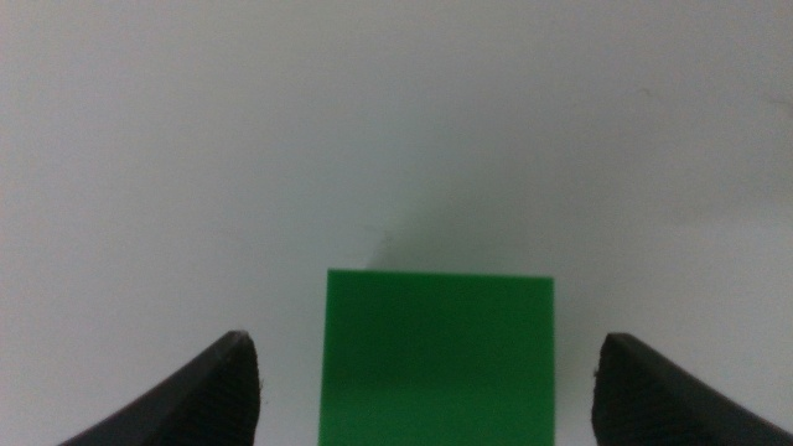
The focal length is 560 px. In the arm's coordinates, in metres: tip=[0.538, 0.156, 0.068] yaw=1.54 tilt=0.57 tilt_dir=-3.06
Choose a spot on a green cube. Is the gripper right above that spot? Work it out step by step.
Green cube: at (438, 357)
Spot straight below the gripper: (424, 373)
Error right in the picture ≈ 0.004 m
Error up in the picture ≈ 0.004 m
Picture right, in the arm's axes = (cos(yaw), sin(yaw)) = (cos(1.54), sin(1.54)) = (0.031, 1.000)
Picture up, in the arm's axes = (-sin(yaw), cos(yaw)) = (-1.000, 0.031)
Move = error right · picture right + error up · picture up = 0.004 · (0.031, 1.000) + 0.004 · (-1.000, 0.031) = (-0.004, 0.004) m
Target = tip + move = (0.538, 0.156) + (-0.004, 0.004) = (0.534, 0.160) m
Length of the move = √((-0.004)² + 0.004²) = 0.006 m
Lined up (within 0.02 m)? 0.006 < 0.02, so yes
